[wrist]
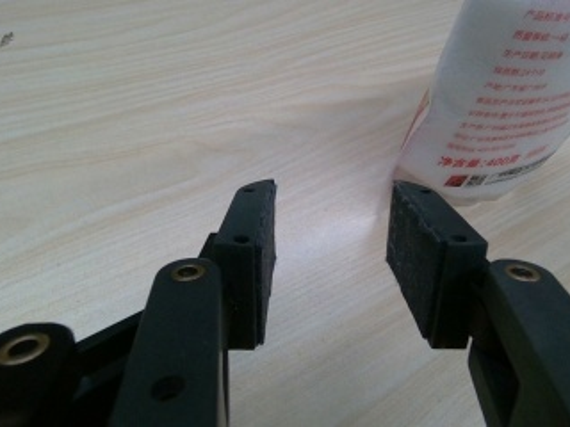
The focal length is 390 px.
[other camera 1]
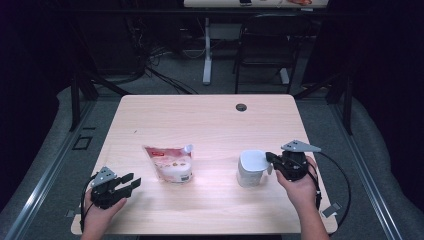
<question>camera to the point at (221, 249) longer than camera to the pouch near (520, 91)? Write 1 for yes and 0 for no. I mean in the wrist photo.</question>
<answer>0</answer>
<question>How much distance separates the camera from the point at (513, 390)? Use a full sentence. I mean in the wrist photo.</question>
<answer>The camera is separated from the point at (513, 390) by 0.065 meters.</answer>
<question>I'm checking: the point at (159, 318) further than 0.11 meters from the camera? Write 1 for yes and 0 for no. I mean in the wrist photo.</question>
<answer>0</answer>
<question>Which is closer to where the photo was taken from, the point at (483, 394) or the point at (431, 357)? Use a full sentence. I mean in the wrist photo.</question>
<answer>Of the two, the point at (483, 394) and the point at (431, 357), the one nearest the camera is the point at (483, 394).</answer>
